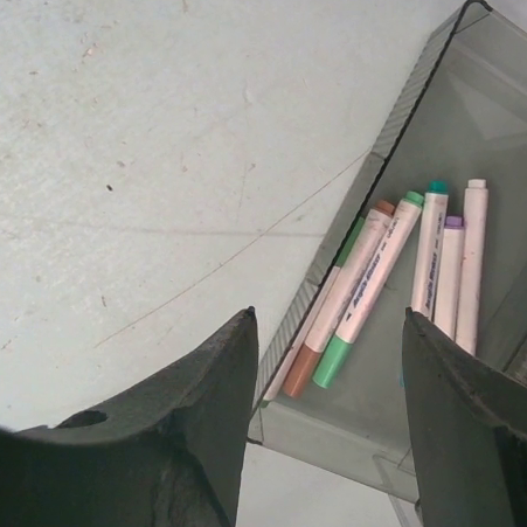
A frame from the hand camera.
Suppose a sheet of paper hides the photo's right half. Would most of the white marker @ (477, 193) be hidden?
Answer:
Yes
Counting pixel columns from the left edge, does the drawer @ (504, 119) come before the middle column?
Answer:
No
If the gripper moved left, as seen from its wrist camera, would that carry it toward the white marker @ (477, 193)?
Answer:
No
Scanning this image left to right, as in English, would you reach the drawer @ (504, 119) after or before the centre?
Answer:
After
